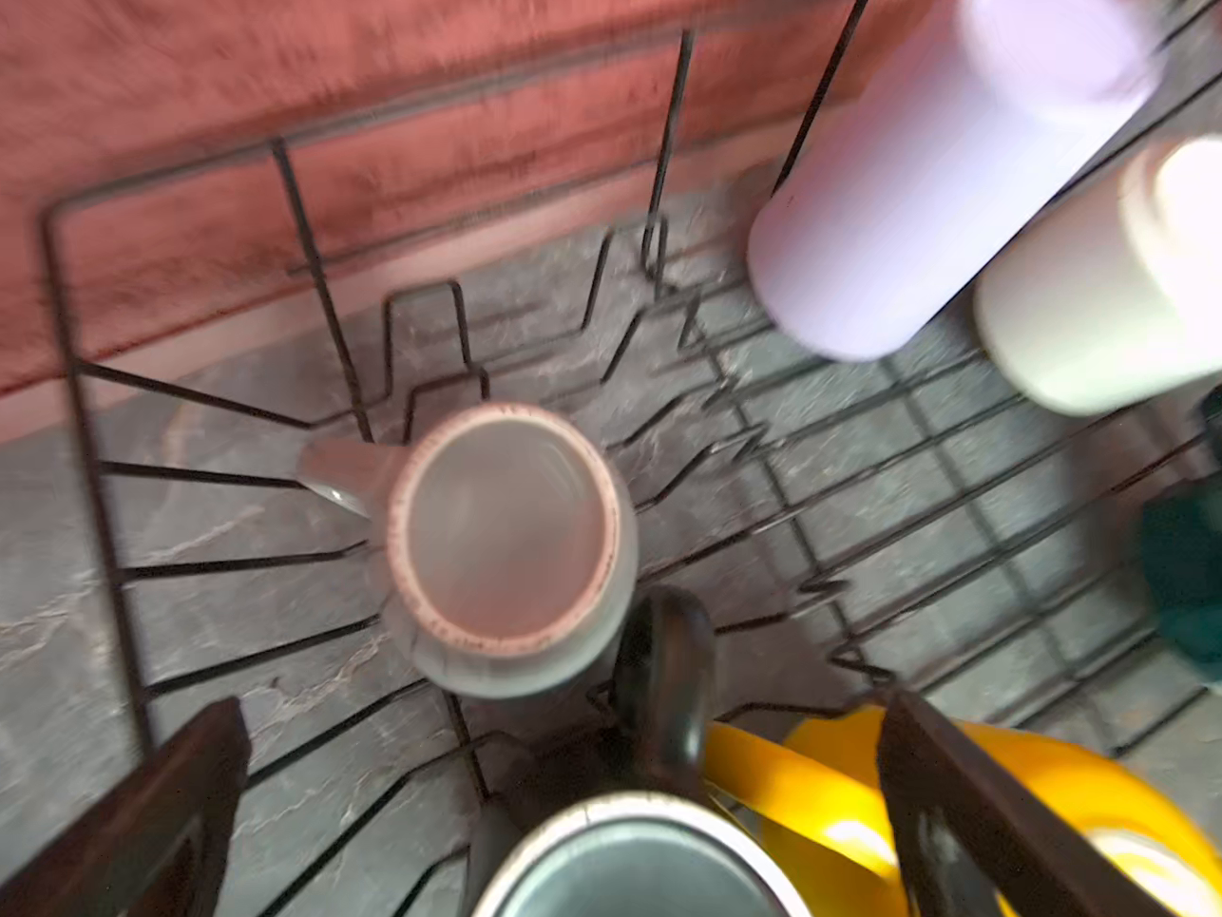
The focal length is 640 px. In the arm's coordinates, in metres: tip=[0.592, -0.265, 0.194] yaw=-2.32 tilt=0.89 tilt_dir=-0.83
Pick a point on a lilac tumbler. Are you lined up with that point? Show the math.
Lilac tumbler: pixel (1021, 71)
Where the gripper would land if lowered vertically: (513, 702)
Gap right in the picture ≈ 0.132 m
Gap up in the picture ≈ 0.150 m
Picture right, in the arm's axes = (cos(yaw), sin(yaw)) = (cos(-2.32), sin(-2.32)) = (-0.681, -0.732)
Picture up, in the arm's axes = (-sin(yaw), cos(yaw)) = (0.732, -0.681)
Move = gap right * picture right + gap up * picture up = 0.132 * (-0.681, -0.732) + 0.150 * (0.732, -0.681) = (0.020, -0.199) m
Goal = tip + move = (0.592, -0.265) + (0.020, -0.199) = (0.612, -0.464) m
Distance to move = sqrt(0.020^2 + (-0.199)^2) = 0.200 m
Lined up (within 0.02 m)? 0.200 >= 0.02, so no
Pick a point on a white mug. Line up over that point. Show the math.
White mug: pixel (496, 506)
Where the gripper would land if lowered vertically: (513, 702)
Gap right in the picture ≈ -0.010 m
Gap up in the picture ≈ 0.041 m
Picture right, in the arm's axes = (cos(yaw), sin(yaw)) = (cos(-2.32), sin(-2.32)) = (-0.681, -0.732)
Picture up, in the arm's axes = (-sin(yaw), cos(yaw)) = (0.732, -0.681)
Move = gap right * picture right + gap up * picture up = -0.010 * (-0.681, -0.732) + 0.041 * (0.732, -0.681) = (0.037, -0.021) m
Goal = tip + move = (0.592, -0.265) + (0.037, -0.021) = (0.629, -0.286) m
Distance to move = sqrt(0.037^2 + (-0.021)^2) = 0.043 m
Lined up before the move (within 0.02 m)? 0.043 >= 0.02, so no
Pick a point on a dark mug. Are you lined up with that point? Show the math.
Dark mug: pixel (603, 851)
Where the gripper would land if lowered vertically: (513, 702)
Gap right in the picture ≈ 0.014 m
Gap up in the picture ≈ -0.022 m
Picture right, in the arm's axes = (cos(yaw), sin(yaw)) = (cos(-2.32), sin(-2.32)) = (-0.681, -0.732)
Picture up, in the arm's axes = (-sin(yaw), cos(yaw)) = (0.732, -0.681)
Move = gap right * picture right + gap up * picture up = 0.014 * (-0.681, -0.732) + (-0.022) * (0.732, -0.681) = (-0.026, 0.005) m
Goal = tip + move = (0.592, -0.265) + (-0.026, 0.005) = (0.566, -0.260) m
Distance to move = sqrt((-0.026)^2 + 0.005^2) = 0.026 m
Lined up (within 0.02 m)? 0.026 >= 0.02, so no
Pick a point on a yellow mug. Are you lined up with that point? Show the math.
Yellow mug: pixel (807, 784)
Where the gripper would land if lowered vertically: (513, 702)
Gap right in the picture ≈ 0.067 m
Gap up in the picture ≈ -0.015 m
Picture right, in the arm's axes = (cos(yaw), sin(yaw)) = (cos(-2.32), sin(-2.32)) = (-0.681, -0.732)
Picture up, in the arm's axes = (-sin(yaw), cos(yaw)) = (0.732, -0.681)
Move = gap right * picture right + gap up * picture up = 0.067 * (-0.681, -0.732) + (-0.015) * (0.732, -0.681) = (-0.057, -0.039) m
Goal = tip + move = (0.592, -0.265) + (-0.057, -0.039) = (0.535, -0.304) m
Distance to move = sqrt((-0.057)^2 + (-0.039)^2) = 0.069 m
Lined up (within 0.02 m)? 0.069 >= 0.02, so no
